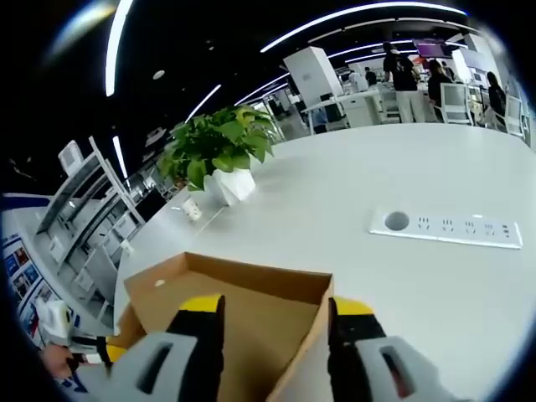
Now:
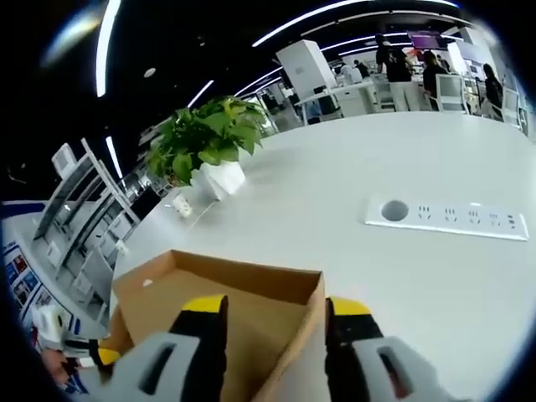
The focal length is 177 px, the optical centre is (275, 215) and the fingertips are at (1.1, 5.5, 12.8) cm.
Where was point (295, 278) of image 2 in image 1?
[308, 280]
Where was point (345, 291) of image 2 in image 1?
[350, 294]
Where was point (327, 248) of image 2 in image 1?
[333, 254]
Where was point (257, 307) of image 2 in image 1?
[270, 308]
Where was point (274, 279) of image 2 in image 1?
[286, 281]
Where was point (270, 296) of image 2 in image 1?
[284, 296]
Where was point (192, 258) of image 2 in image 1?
[205, 260]
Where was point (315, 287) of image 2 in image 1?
[326, 288]
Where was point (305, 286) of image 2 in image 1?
[315, 288]
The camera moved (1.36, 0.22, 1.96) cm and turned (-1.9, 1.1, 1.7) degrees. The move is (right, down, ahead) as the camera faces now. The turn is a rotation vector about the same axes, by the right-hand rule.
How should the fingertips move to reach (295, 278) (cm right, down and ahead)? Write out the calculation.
Match in image 1: (308, 280)
Lens distortion: too large to triangulate
Depth: about 14.8 cm
Right of the camera: about 1.7 cm
Down from the camera: about 5.6 cm
From the fingertips = (right, down, depth) - fingertips = (1.7, 5.6, 14.8) - (1.1, 5.5, 12.8) = (0.6, 0.1, 2.0) cm
Between the fingers? no
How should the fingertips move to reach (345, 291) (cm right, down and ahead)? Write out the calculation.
Match in image 1: (350, 294)
Lens distortion: too large to triangulate
Depth: about 16.4 cm
Right of the camera: about 7.4 cm
Down from the camera: about 8.1 cm
From the fingertips = (right, down, depth) - fingertips = (7.4, 8.1, 16.4) - (1.1, 5.5, 12.8) = (6.3, 2.6, 3.6) cm
Between the fingers? no
